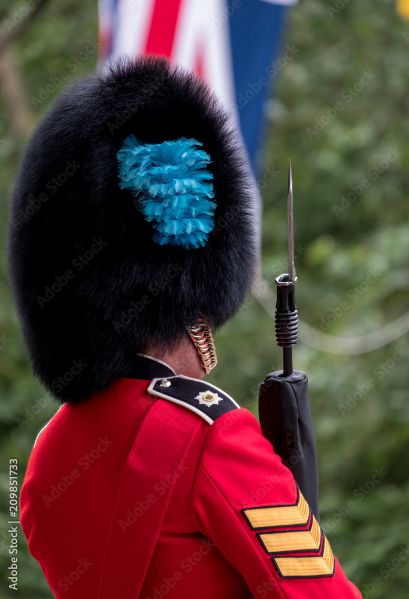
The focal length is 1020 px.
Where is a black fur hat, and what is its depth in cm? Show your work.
Pixel: (111, 235)
Opposite edges: (80, 400), (161, 60)
Size in pixels = √((161 − 80)² + (400 − 60)²) = 350 px
Physical size ≈ 46.4 cm
Distance = focal length × physical size ÷ size in pixels = 1020 × 46.4 ÷ 350 = 135.2 cm
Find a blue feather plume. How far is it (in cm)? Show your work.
Pixel: (170, 188)
Opposite edges: (132, 135), (205, 244)
Size in pixels = √((205 − 132)² + (244 − 135)²) = 131 px
Physical size ≈ 16.9 cm
Distance = focal length × physical size ÷ size in pixels = 1020 × 16.9 ÷ 131 = 131.6 cm
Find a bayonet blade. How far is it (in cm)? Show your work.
Pixel: (290, 226)
Opposite edges: (289, 161), (290, 280)
Size in pixels = √((290 − 289)² + (280 − 161)²) = 119 px
Physical size ≈ 16.1 cm
Distance = focal length × physical size ÷ size in pixels = 1020 × 16.1 ÷ 119 = 138.0 cm
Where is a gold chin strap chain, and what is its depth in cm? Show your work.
Pixel: (203, 343)
Opposite edges: (199, 318), (211, 369)
Size in pixels = √((211 − 199)² + (369 − 318)²) = 52 px
Physical size ≈ 7.1 cm
Distance = focal length × physical size ÷ size in pixels = 1020 × 7.1 ÷ 52 = 139.3 cm
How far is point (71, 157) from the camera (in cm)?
134.0
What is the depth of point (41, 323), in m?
1.39
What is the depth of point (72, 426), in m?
1.36
